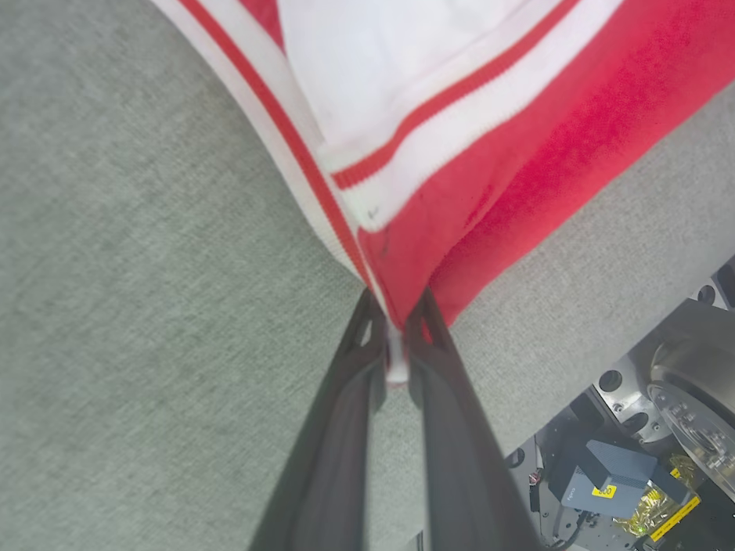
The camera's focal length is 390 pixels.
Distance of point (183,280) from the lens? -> 0.108 m
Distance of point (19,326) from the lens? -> 0.109 m
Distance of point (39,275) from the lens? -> 0.106 m
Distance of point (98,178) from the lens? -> 0.100 m
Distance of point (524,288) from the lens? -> 0.121 m
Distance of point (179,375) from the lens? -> 0.116 m
